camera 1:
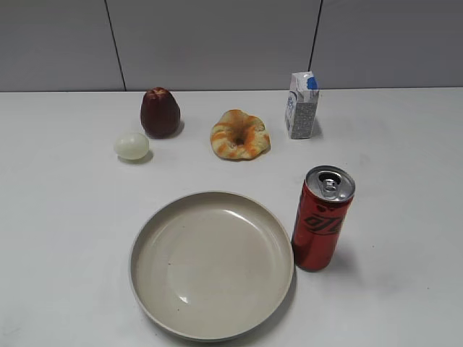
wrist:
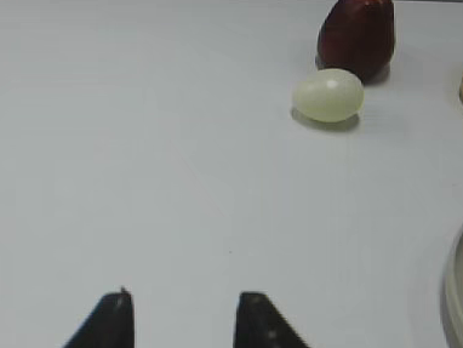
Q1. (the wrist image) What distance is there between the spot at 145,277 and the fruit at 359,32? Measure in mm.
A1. 281 millimeters

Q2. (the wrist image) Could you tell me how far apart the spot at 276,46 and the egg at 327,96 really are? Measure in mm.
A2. 121 millimeters

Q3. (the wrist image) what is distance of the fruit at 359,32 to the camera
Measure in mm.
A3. 518 millimeters

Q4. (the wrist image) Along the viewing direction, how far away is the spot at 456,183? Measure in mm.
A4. 474 millimeters

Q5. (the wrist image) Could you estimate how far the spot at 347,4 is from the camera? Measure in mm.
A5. 519 millimeters

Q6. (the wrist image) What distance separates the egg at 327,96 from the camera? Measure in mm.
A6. 485 millimeters

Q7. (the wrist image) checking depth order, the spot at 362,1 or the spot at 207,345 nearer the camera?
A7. the spot at 207,345

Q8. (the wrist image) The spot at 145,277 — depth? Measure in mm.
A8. 381 millimeters

